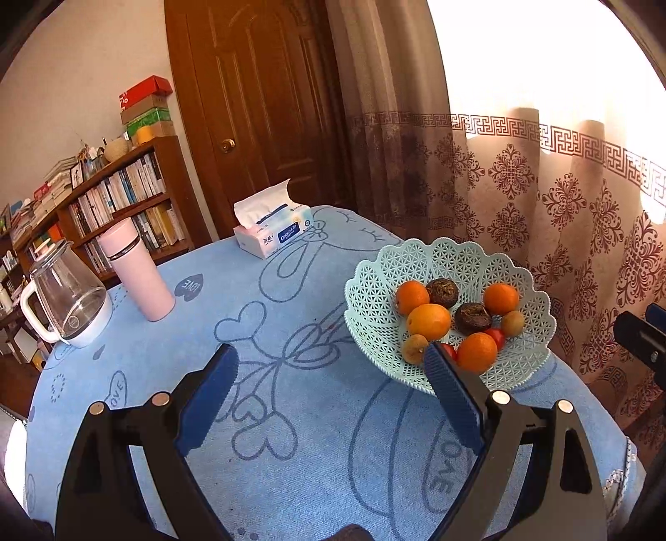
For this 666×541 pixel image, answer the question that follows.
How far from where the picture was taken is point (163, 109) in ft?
2.756

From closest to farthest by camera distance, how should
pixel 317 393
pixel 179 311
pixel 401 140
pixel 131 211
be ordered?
pixel 317 393
pixel 179 311
pixel 401 140
pixel 131 211

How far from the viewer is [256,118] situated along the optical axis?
3.401 ft

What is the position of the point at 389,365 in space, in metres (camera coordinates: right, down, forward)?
(0.050, 0.077, 0.206)

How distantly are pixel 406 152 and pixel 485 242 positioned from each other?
435 millimetres

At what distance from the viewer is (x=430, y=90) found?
63.9cm

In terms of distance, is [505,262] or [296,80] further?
[296,80]

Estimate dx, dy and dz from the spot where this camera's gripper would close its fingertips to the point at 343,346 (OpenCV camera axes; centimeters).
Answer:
(1.4, 4.0, 12.9)

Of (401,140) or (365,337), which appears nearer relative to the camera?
(365,337)

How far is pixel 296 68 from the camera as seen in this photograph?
93.1cm

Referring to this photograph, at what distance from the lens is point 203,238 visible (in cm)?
120.3

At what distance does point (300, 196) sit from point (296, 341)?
112.4 cm

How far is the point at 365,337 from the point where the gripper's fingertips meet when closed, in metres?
0.101

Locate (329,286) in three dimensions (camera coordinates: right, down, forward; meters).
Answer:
(-0.002, 0.016, 0.341)

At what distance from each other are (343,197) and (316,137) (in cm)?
34.9

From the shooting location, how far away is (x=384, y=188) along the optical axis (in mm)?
922

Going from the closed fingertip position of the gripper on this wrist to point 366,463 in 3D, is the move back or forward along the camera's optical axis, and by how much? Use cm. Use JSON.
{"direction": "forward", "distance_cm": 2.8}

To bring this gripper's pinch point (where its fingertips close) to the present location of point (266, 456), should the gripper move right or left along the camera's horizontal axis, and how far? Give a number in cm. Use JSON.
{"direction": "left", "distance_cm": 5.4}

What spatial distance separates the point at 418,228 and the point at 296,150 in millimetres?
699

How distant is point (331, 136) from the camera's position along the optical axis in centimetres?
115.3

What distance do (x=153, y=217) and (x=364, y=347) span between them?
1243 mm

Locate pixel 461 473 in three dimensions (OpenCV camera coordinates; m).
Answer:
(0.099, 0.151, 0.130)

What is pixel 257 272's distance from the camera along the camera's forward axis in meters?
0.396

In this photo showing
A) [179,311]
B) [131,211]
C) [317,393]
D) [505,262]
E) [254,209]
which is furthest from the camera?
[131,211]

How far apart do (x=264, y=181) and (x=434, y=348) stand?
1275mm

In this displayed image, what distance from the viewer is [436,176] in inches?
32.13

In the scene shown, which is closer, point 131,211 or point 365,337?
point 365,337
